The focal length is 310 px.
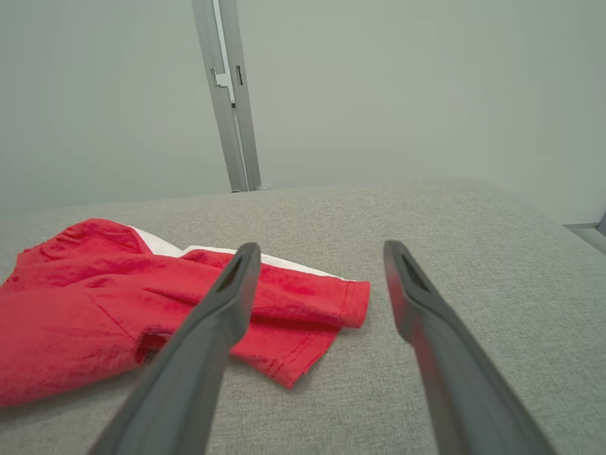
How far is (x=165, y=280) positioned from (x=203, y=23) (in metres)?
0.553

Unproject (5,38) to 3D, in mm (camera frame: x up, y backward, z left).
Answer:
(358, -569, 565)

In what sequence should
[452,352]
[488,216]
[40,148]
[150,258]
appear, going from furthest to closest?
[40,148] → [488,216] → [150,258] → [452,352]

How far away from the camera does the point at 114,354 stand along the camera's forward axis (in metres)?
0.182

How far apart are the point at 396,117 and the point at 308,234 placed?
46.6cm

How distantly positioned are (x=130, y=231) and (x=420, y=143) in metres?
0.628

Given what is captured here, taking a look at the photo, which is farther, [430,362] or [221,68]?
[221,68]

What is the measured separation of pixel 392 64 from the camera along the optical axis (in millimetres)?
621

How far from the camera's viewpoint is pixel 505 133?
69.5 cm

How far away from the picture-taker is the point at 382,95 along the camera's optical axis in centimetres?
65.3

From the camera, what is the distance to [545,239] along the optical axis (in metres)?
0.319

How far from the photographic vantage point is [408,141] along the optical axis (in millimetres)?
706

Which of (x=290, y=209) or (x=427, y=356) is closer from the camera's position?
(x=427, y=356)

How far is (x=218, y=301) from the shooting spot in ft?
0.273

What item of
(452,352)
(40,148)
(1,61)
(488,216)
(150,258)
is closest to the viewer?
(452,352)

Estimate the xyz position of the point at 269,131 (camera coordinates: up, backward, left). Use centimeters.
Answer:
(21.3, -69.3, 7.4)

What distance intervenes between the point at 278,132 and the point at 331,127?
0.117m

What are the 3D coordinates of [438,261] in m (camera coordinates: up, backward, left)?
(-0.031, -0.288, -0.126)

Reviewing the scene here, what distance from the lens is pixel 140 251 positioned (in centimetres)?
27.6

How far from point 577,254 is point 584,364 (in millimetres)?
146

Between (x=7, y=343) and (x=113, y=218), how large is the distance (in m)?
0.239

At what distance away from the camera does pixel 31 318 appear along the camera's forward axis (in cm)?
18.8
